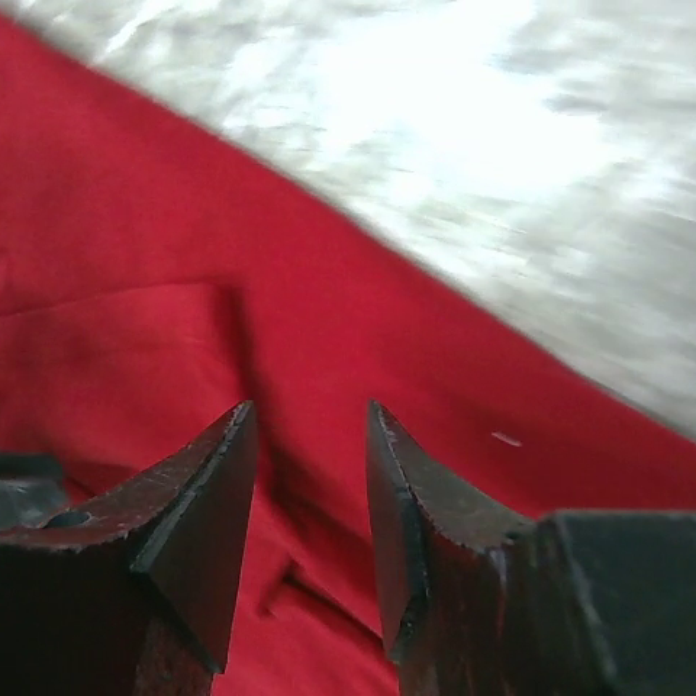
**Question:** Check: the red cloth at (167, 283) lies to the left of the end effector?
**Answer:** Yes

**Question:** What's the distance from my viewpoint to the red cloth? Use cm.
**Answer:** About 22.1 cm.

